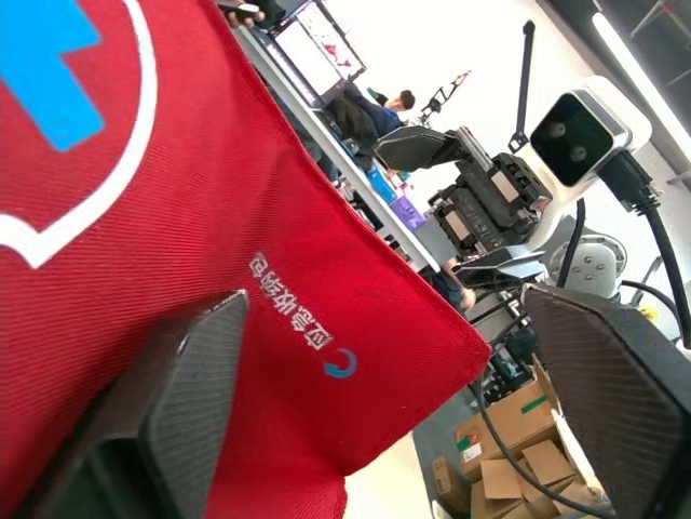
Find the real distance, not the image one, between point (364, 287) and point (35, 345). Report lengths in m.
0.079
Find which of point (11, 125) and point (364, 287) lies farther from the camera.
point (364, 287)
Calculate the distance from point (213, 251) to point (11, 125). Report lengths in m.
0.048
